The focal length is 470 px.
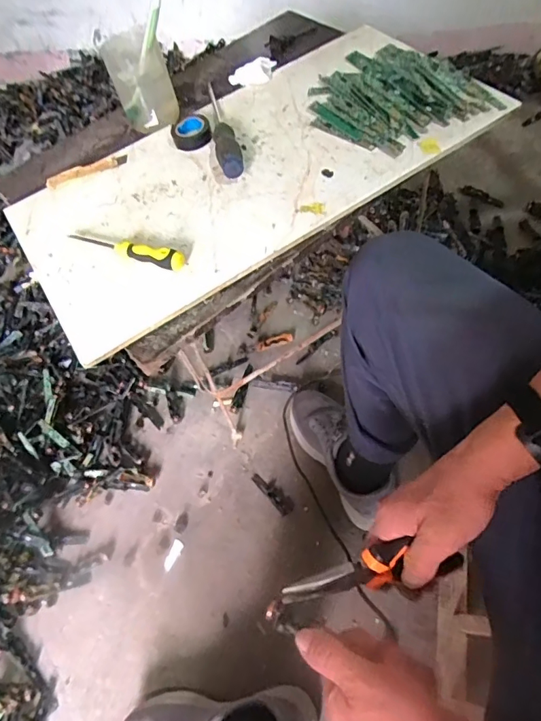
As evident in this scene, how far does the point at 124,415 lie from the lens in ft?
2.977

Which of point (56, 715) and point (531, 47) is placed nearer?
point (56, 715)

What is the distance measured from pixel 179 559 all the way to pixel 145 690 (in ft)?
0.588

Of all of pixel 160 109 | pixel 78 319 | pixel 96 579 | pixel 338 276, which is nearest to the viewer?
pixel 78 319

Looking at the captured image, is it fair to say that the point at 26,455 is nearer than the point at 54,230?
No

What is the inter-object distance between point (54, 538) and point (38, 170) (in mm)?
587

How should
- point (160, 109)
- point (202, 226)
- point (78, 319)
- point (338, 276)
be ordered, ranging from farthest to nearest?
point (338, 276), point (160, 109), point (202, 226), point (78, 319)

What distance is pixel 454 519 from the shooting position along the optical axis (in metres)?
0.342

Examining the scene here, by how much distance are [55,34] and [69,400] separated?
1.103m

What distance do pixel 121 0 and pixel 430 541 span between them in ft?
4.981

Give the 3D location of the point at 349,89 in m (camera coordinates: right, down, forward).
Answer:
(0.102, -0.349, 0.609)

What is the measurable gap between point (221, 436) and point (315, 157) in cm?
51.7

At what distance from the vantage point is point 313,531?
76.8cm

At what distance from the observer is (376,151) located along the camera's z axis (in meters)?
0.563

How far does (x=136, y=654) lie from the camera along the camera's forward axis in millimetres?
719

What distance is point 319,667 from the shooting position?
0.323 m

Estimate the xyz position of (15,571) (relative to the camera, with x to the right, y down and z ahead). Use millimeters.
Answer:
(-416, 346, 775)

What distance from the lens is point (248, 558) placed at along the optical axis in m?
0.759

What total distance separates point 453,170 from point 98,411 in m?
0.897

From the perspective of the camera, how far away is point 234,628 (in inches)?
28.27

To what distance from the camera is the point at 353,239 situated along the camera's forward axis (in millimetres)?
1022

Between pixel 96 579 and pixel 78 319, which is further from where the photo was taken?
pixel 96 579

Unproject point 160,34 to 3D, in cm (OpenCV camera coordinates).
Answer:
(-30.1, -89.0, 129.5)
